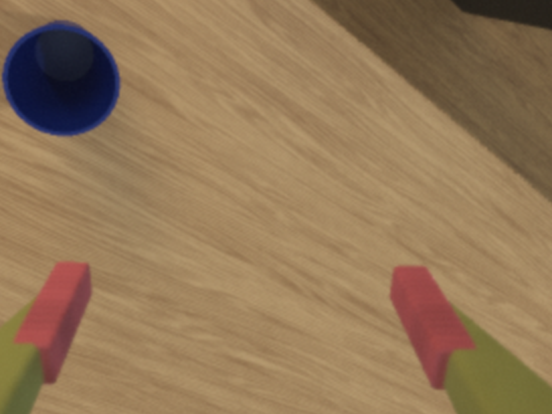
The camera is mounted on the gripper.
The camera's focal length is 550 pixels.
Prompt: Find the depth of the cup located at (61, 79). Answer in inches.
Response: 17.4 inches

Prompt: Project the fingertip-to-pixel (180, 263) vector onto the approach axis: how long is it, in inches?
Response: 14.3 inches

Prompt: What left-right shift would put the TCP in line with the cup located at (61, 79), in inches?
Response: 5.4 inches left

